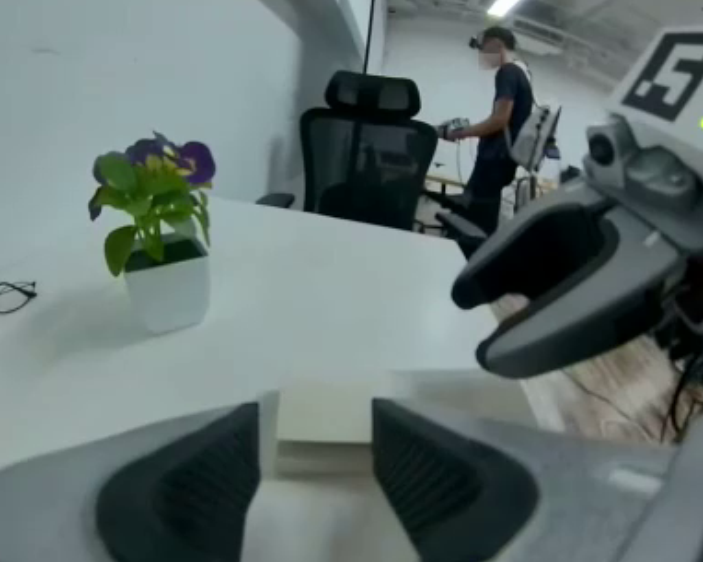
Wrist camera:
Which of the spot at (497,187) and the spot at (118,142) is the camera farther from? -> The spot at (497,187)
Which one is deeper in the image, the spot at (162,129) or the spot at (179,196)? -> The spot at (162,129)
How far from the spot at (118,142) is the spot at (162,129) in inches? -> 4.3 in
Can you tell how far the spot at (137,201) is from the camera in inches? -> 5.8 in
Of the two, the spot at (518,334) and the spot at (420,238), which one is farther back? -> The spot at (420,238)
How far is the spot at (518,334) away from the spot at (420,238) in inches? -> 15.9 in
